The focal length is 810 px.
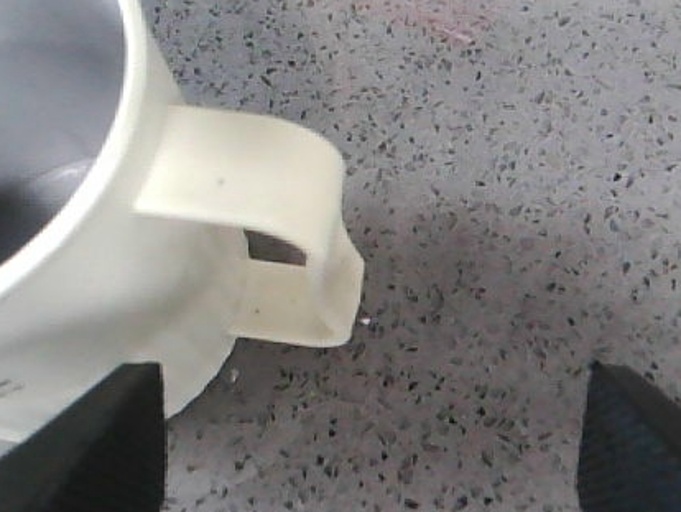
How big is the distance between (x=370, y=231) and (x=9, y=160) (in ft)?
0.295

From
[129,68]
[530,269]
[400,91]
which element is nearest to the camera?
[129,68]

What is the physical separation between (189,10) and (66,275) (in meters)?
0.145

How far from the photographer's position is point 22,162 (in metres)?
0.203

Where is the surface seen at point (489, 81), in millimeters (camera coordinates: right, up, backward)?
(41, 48, -220)

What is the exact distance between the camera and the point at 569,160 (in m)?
0.209

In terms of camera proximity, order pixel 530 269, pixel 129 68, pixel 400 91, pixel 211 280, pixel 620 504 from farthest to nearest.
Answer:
pixel 400 91, pixel 530 269, pixel 211 280, pixel 129 68, pixel 620 504

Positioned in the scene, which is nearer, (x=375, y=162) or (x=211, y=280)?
(x=211, y=280)

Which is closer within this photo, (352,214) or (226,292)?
(226,292)

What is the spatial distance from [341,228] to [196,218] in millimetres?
32

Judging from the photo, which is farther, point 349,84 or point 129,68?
point 349,84

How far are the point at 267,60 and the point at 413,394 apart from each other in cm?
10.3

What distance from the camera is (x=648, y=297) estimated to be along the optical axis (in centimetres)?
19.5

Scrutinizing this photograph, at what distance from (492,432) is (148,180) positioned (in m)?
0.107

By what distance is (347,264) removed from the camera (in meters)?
0.161

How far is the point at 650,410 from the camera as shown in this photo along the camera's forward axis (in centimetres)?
9.8

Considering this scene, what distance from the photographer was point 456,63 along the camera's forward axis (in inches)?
8.77

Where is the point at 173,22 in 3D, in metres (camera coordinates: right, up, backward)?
(-0.049, 0.068, -0.237)

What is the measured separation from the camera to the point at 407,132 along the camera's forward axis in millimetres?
217

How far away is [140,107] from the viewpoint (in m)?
0.112

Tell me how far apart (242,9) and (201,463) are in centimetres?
12.8

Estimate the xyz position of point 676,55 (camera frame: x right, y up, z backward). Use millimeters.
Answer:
(92, 55, -217)

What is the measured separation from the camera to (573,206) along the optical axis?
0.205 meters
